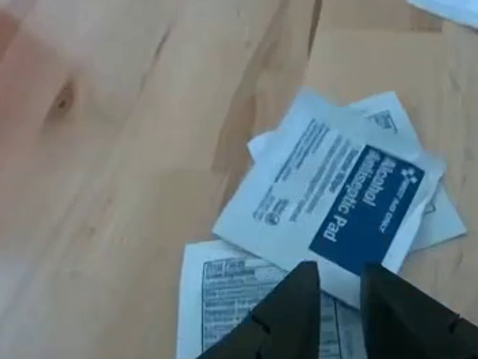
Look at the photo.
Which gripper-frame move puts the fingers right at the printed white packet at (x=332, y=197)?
0.1 cm to the left / 1.4 cm up / 2.1 cm forward
